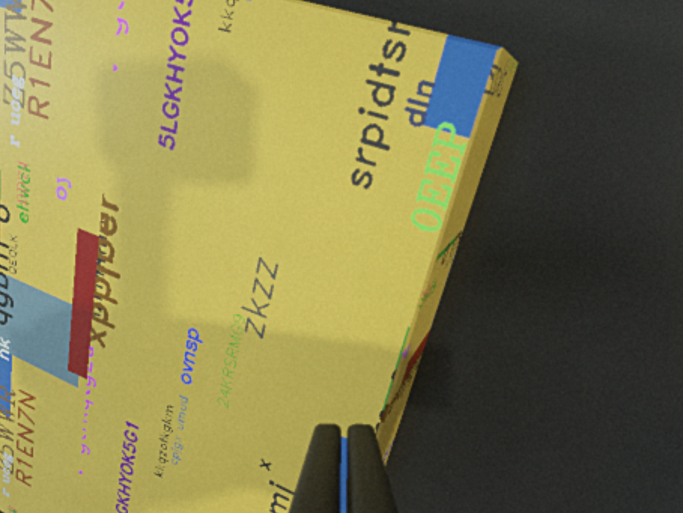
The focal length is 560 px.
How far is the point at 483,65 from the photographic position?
117mm

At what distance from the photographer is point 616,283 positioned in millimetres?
152

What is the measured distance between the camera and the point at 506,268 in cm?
16.2

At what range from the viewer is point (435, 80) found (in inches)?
4.78

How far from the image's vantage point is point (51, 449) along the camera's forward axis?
7.72 inches

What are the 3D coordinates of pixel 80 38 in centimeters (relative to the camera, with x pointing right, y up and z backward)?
(-6.9, 5.8, -15.2)

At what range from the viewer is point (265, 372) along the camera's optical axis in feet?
0.508

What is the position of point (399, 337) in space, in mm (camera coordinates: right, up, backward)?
(14, -20, -138)

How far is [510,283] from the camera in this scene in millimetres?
163

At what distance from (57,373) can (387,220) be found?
0.127m

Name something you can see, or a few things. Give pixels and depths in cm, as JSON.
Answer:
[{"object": "box", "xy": [181, 248], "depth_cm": 15.6}]

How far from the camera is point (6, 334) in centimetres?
19.1

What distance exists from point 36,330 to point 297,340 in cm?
9.5
